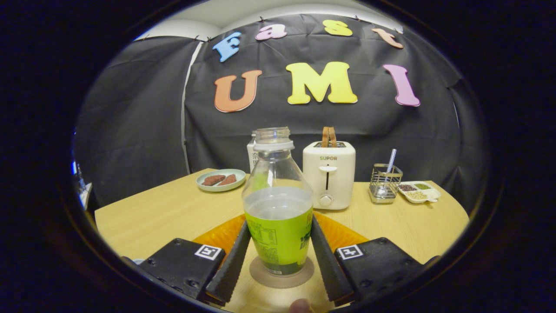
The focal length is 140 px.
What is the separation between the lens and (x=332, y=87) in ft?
1.633

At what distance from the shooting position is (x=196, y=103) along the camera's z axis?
2.378 feet

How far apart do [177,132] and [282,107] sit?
0.756m

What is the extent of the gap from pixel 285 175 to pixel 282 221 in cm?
4.1

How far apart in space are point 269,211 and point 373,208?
29.6 centimetres

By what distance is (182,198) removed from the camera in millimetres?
369

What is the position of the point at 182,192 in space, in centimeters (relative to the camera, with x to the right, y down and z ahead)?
(-37.8, 14.4, 41.6)

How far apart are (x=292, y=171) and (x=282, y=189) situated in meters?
0.018

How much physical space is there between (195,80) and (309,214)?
114.2 centimetres

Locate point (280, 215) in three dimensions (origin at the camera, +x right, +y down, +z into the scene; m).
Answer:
(-0.001, 0.048, 0.096)

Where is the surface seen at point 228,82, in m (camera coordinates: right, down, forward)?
(-0.306, -0.507, 0.644)

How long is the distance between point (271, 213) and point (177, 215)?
35.1 centimetres

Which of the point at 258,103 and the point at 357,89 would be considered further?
the point at 258,103

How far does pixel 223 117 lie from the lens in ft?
2.239

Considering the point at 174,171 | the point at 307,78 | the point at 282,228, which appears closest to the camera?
the point at 282,228

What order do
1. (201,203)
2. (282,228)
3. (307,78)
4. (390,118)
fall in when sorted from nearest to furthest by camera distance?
(282,228) < (201,203) < (390,118) < (307,78)

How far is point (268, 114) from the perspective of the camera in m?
0.608

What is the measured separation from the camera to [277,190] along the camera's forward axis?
4.08 inches

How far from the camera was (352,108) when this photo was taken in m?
0.489

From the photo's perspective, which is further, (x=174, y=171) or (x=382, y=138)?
(x=174, y=171)

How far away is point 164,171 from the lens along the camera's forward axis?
26.87 inches

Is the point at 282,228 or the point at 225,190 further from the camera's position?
the point at 225,190

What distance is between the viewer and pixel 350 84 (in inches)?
18.39
